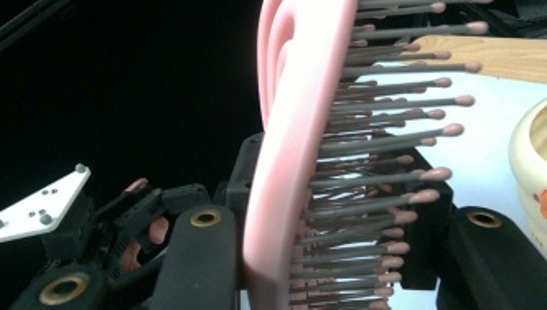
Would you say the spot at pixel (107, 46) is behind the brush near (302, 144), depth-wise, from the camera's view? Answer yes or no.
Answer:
Yes
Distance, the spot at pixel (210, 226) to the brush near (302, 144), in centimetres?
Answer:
2.7 cm
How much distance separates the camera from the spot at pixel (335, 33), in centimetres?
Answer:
5.7 cm
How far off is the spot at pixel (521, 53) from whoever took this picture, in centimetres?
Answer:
42.7 cm
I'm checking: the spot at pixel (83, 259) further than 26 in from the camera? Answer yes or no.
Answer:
No
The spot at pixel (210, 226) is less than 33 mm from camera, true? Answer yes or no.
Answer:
No
